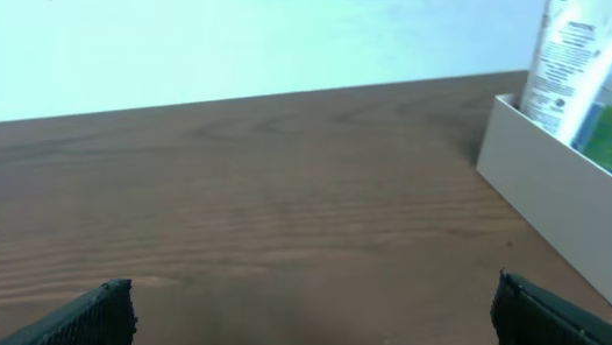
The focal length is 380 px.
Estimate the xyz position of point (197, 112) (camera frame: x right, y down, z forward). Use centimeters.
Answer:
(-16.2, -8.9, 55.9)

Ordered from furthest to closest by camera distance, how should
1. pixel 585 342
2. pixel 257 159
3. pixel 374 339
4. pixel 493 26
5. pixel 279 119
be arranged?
pixel 493 26
pixel 279 119
pixel 257 159
pixel 374 339
pixel 585 342

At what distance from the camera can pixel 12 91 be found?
1.737 feet

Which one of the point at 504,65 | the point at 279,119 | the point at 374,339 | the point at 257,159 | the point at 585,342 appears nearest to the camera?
the point at 585,342

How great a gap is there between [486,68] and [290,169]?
43.1 cm

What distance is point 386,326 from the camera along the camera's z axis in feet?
0.905

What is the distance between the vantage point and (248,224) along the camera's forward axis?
0.365 meters

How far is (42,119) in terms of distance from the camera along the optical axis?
55.3 cm

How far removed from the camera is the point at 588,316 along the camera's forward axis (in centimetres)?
7.3

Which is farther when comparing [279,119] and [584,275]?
[279,119]

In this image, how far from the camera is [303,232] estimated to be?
355mm

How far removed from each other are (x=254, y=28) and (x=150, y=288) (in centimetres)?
38.2

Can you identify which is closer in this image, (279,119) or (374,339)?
(374,339)

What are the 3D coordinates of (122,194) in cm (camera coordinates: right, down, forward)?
(-19.9, 2.3, 40.8)

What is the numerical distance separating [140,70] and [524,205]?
1.698ft

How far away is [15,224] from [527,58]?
77.1 cm

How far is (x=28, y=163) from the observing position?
0.459 metres

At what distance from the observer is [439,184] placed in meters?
0.410

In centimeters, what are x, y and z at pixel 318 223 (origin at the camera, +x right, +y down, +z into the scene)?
(1.2, 4.8, 36.5)

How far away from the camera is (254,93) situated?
598mm

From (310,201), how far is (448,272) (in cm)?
14.8

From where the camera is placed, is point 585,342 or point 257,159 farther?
point 257,159

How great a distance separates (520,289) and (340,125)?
17.51 inches
